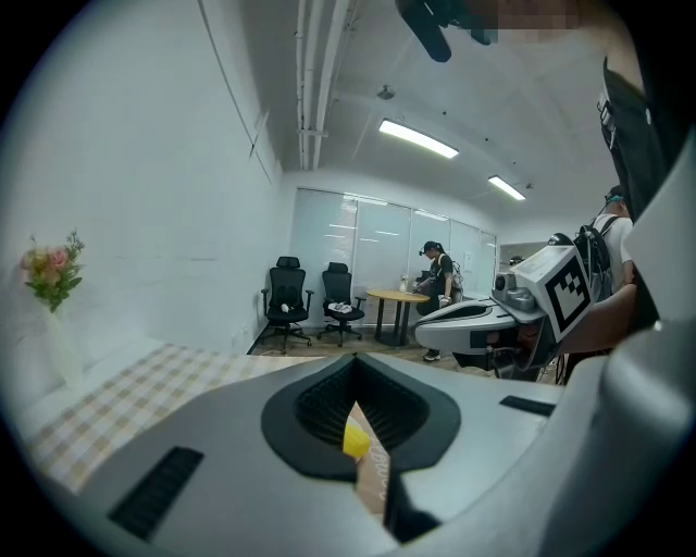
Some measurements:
Input: Need to know if point x=378, y=171 is further from the camera than point x=296, y=341. Answer yes or no.
Output: Yes
Input: Find the distance between point x=359, y=284 and the camera. Use a full sentence.
Output: Measured from the camera, point x=359, y=284 is 2.81 metres away.
Input: At what distance from the camera does point x=261, y=134 appear? Use a full sentence.
Output: The estimated depth of point x=261, y=134 from the camera is 1.29 metres.
Input: Tell me the distance from the camera to point x=385, y=182. Use a full sentence.
Output: The distance between the lens and point x=385, y=182 is 2.84 metres.
Input: which of point x=278, y=293 and point x=234, y=223 does the camera see from farther away
Use a full sentence.
Output: Comparing how far point x=278, y=293 and point x=234, y=223 are from the camera, the farther is point x=278, y=293.
Input: Could you work out the distance between point x=359, y=284 and point x=385, y=182? Use a full sentence.
Output: The distance of point x=359, y=284 from point x=385, y=182 is about 1.98 metres.
Input: Measure point x=378, y=171 to point x=261, y=134, straight line. Use a full sentence.
Output: As the crow flies, point x=378, y=171 to point x=261, y=134 is 2.15 metres.
